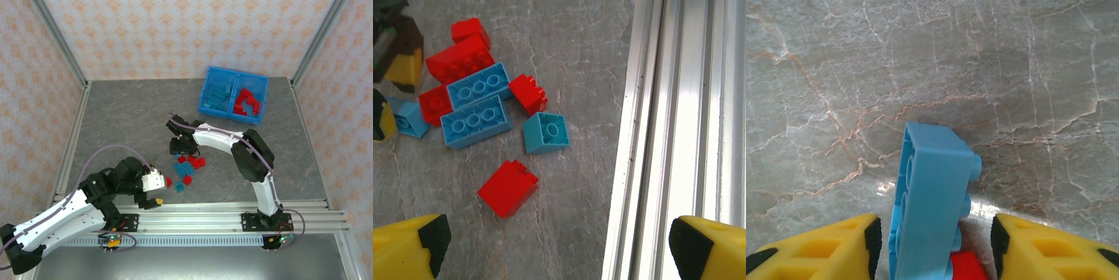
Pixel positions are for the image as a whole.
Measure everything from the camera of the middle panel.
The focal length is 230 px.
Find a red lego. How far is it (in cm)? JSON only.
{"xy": [508, 188], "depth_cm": 19.4}
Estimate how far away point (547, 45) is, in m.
0.263
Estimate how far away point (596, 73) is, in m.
0.246
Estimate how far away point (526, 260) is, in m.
0.206
